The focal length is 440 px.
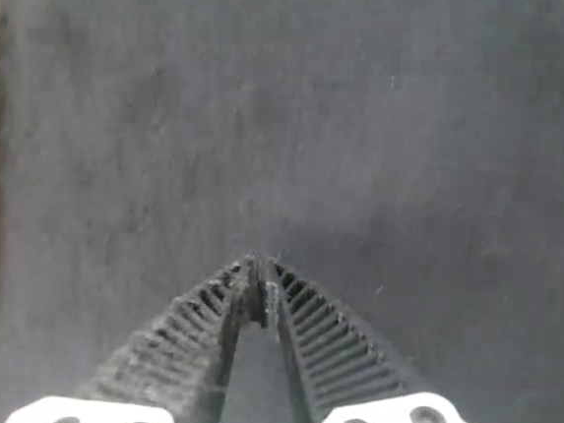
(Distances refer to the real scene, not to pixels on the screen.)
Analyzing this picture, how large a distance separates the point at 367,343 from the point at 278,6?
11.0 centimetres

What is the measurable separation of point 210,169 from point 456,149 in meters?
0.079

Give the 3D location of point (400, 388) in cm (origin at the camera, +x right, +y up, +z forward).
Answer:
(2.2, -3.3, 8.2)

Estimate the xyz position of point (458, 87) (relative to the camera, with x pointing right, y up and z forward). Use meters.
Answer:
(0.057, 0.041, 0.143)

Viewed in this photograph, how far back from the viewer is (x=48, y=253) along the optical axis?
0.141m

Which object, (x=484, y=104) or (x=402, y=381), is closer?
(x=402, y=381)

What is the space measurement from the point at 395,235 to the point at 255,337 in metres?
0.055

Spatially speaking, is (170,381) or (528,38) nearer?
(170,381)

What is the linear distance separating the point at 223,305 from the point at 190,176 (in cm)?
5.2

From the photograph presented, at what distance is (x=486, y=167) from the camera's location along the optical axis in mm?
141

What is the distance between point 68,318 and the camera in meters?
0.139

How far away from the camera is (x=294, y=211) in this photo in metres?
0.141

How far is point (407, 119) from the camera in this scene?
0.142 m

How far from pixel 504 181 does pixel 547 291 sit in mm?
38

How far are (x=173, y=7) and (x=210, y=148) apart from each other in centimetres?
4.7

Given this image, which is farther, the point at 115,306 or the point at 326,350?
the point at 115,306

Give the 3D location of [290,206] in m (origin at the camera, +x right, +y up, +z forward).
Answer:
(0.003, 0.002, 0.141)

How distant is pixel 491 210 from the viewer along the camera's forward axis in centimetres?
14.0

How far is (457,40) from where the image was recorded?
0.473 feet

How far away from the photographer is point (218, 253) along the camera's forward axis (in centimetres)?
14.0

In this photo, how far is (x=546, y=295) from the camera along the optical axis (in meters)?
0.138
